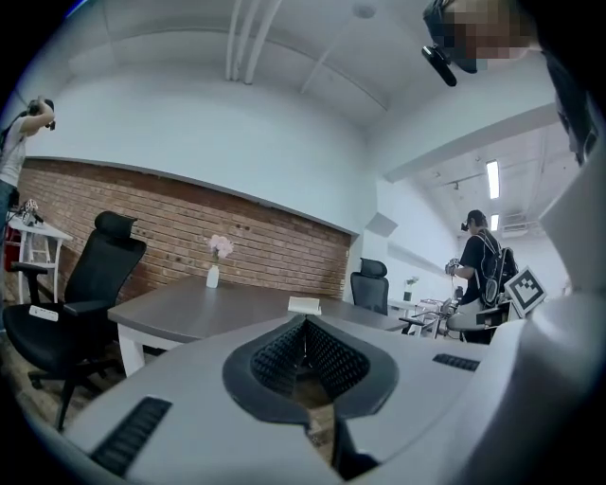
Distance to point (351, 224) exceeds distance to point (293, 200) by how much? -> 0.8 feet.
Distance to point (407, 238) exceeds distance to point (417, 135) by how much? -> 2.8 feet.
Distance to point (419, 186) exceeds distance to point (399, 301) by how much? -> 3.0 feet.
Can you tell how far point (322, 305) is from the camera? -> 2.9 feet.
Please give distance of point (417, 135) from point (293, 200). -> 4.9 feet.
